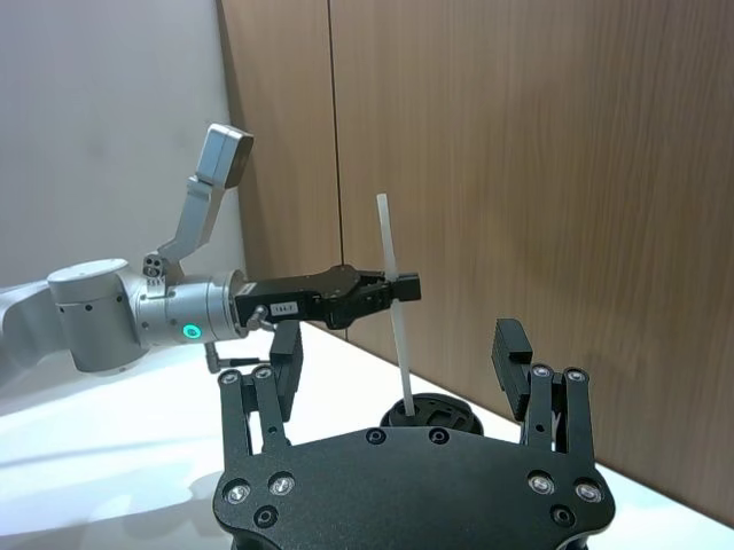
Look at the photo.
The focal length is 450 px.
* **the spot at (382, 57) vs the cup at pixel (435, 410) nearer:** the cup at pixel (435, 410)
